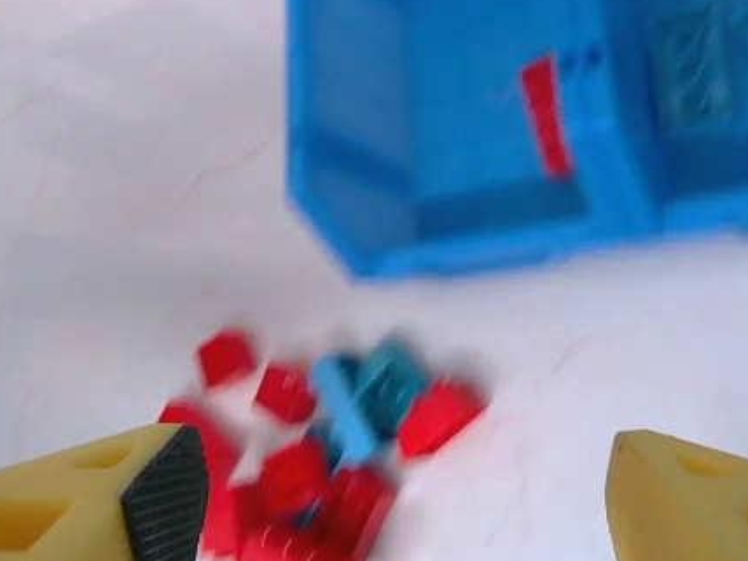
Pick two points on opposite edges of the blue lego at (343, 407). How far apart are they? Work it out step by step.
Real size ≈ 6.3 cm
Edge pixels: (322, 359), (366, 460)
Size in pixels = √((366 − 322)² + (460 − 359)²) = 110 px
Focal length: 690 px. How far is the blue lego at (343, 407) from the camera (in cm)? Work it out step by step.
Depth = focal length × real size / size in pixels = 690 × 6.3 / 110 = 39.5 cm
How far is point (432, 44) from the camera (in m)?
0.449
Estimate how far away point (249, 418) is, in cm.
46.9
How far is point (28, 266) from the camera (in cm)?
64.1
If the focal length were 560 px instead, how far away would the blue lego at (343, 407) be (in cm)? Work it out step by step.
Depth = focal length × real size / size in pixels = 560 × 6.3 / 110 = 32.1 cm
